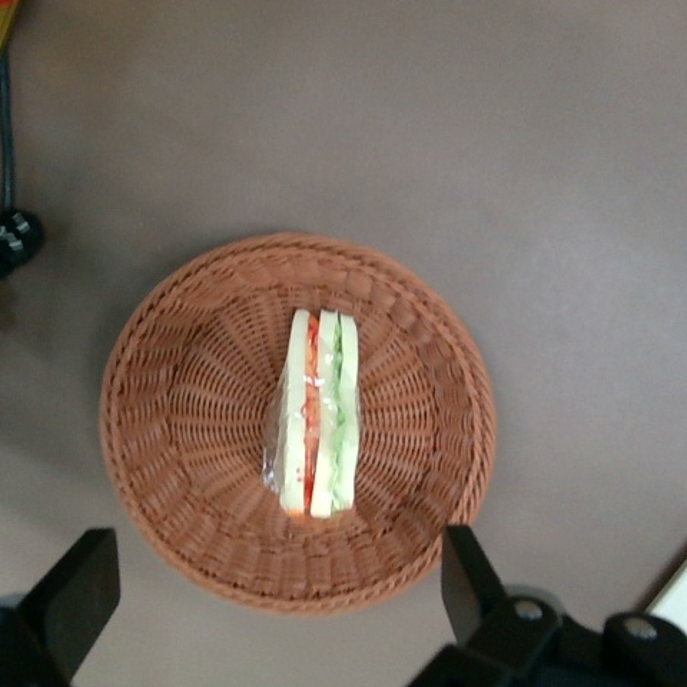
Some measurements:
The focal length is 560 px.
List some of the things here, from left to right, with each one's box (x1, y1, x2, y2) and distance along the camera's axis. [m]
brown wicker basket: [100, 235, 495, 614]; 0.446 m
wrapped sandwich: [265, 309, 361, 518]; 0.354 m

